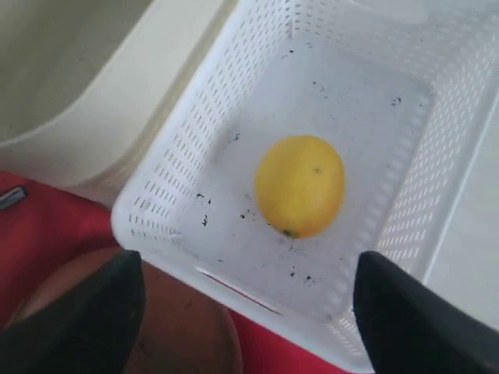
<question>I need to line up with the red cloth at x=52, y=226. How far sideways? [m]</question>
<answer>0.139 metres left</answer>
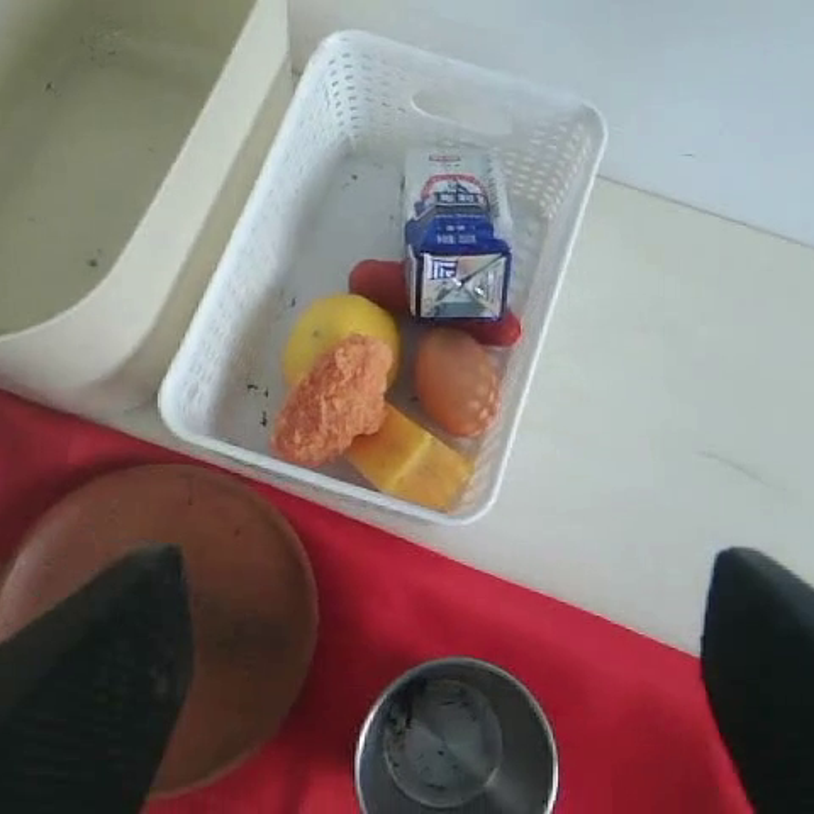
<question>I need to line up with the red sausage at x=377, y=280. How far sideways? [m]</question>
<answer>0.032 metres left</answer>
